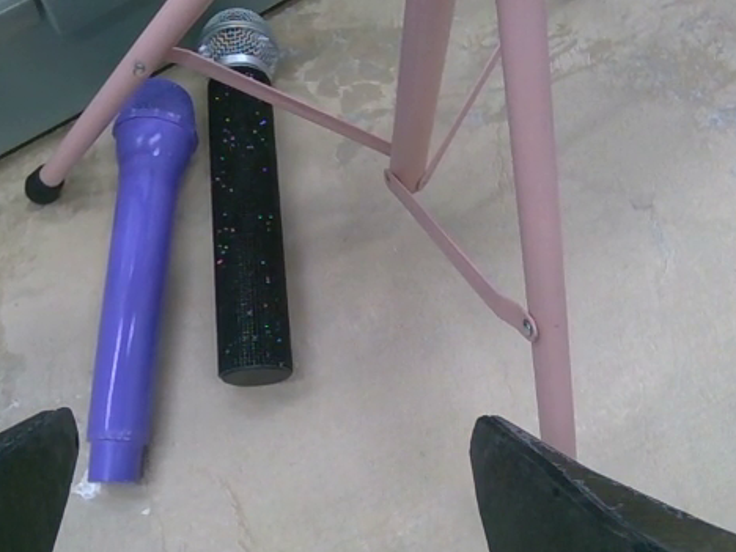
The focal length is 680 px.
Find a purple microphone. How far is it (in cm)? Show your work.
Location: (137, 294)
Edges: (123, 482), (161, 78)
Span in the image = √((161 - 123)² + (482 - 78)²) = 406 px
Physical span ≈ 23.1 cm
Distance from the camera = focal length · physical span / span in the image = 680 · 23.1 / 406 = 38.7 cm
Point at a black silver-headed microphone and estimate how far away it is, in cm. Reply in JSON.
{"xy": [247, 219], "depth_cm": 36.9}
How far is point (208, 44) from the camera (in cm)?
41.0
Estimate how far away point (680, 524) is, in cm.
8.6
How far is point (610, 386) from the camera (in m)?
0.361
